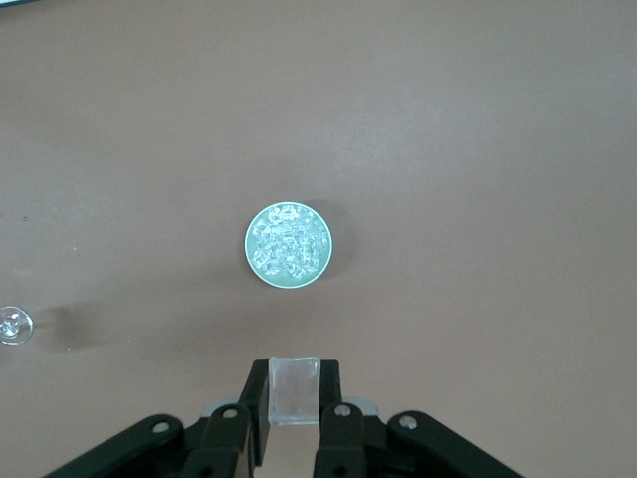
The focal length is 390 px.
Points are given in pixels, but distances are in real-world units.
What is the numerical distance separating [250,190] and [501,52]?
458mm

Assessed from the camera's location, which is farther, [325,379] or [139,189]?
[139,189]

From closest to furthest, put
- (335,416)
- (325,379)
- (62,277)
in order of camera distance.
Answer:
(335,416)
(325,379)
(62,277)

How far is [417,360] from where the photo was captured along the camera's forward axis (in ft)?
2.20

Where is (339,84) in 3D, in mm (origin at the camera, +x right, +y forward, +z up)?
(31, 613, 250)

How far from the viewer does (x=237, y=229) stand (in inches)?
25.30

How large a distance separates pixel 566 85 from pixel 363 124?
332 millimetres

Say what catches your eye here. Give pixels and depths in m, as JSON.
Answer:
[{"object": "pale green dish", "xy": [250, 246], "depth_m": 0.600}]

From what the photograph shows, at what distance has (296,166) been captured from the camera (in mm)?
630

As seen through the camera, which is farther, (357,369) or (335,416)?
(357,369)

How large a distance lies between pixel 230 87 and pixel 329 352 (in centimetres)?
47.1

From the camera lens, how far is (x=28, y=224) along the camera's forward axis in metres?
0.64

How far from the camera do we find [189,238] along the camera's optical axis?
0.65 meters

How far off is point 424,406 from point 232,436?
65.9 cm

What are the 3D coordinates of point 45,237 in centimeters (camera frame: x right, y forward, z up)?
(-46.5, 64.5, 0.5)

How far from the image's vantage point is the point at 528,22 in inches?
23.64

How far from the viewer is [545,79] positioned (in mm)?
611

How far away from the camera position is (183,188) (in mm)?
634
